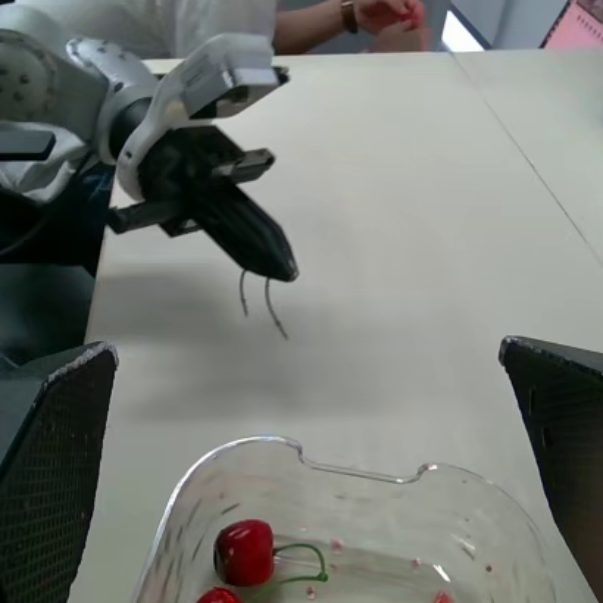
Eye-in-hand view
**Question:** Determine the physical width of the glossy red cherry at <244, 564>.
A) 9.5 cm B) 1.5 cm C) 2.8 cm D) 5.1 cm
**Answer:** C

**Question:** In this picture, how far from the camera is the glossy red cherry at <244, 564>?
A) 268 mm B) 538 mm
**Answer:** A

